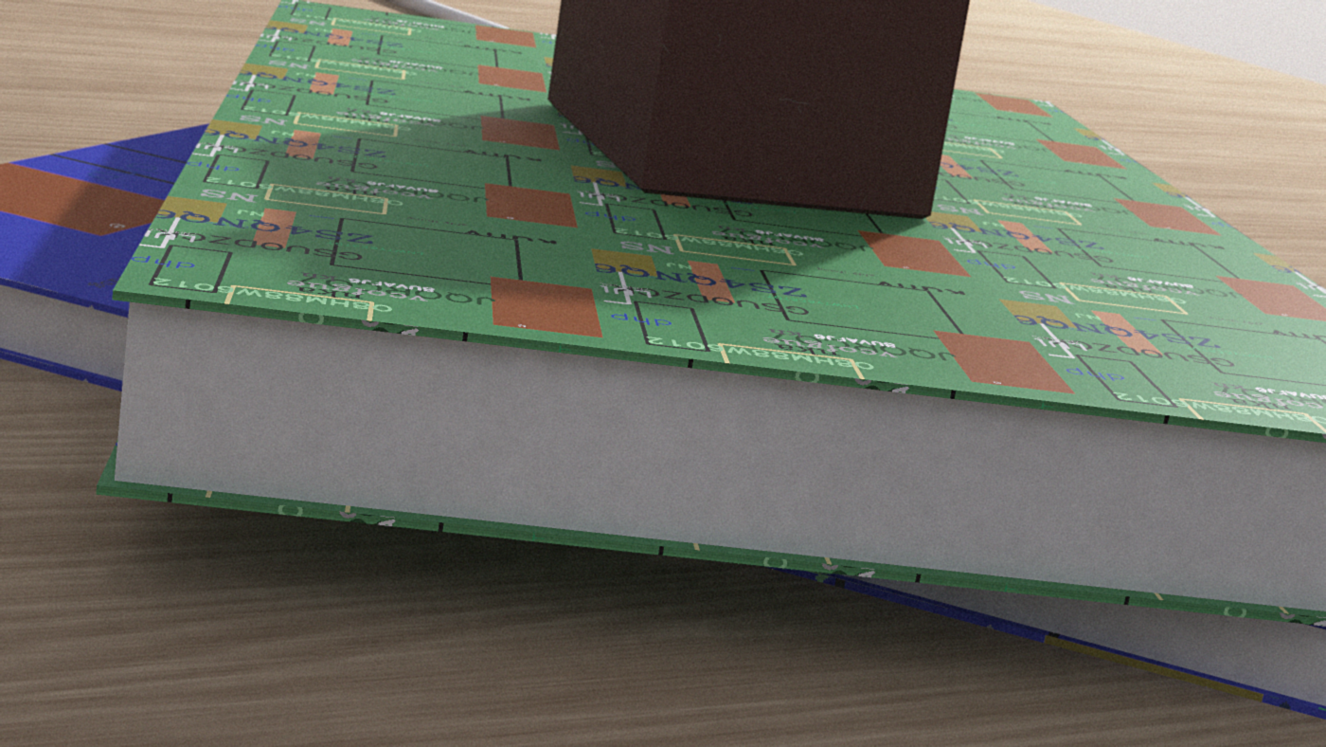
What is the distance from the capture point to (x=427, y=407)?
0.234m

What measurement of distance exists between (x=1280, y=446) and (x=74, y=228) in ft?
0.594

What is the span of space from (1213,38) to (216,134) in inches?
104.73

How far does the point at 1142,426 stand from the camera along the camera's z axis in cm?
24.1

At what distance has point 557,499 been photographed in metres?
0.238

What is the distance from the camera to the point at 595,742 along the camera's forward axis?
0.219 meters

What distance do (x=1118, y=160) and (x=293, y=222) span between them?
0.614 ft

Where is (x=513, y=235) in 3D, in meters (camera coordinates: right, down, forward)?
(-0.018, -0.017, 0.275)

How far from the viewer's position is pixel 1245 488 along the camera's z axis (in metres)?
0.245

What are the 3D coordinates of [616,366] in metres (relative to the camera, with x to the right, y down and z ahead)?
(-0.005, -0.001, 0.234)

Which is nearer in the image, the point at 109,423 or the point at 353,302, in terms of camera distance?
the point at 353,302

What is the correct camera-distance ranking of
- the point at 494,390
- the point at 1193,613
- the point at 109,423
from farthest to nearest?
the point at 109,423
the point at 1193,613
the point at 494,390

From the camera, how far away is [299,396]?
0.762 ft

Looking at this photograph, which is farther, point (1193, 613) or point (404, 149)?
point (404, 149)

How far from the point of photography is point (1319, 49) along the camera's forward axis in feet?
9.219

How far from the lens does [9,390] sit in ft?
0.966

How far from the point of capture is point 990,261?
0.302 m

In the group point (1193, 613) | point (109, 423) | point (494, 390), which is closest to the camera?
point (494, 390)

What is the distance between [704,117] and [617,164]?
2.0 cm

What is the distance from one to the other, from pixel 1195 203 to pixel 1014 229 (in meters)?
0.059

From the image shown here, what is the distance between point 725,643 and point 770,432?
0.084ft

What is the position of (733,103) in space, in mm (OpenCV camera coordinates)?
(10, -37, 310)

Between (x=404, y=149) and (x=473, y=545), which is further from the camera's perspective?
(x=404, y=149)
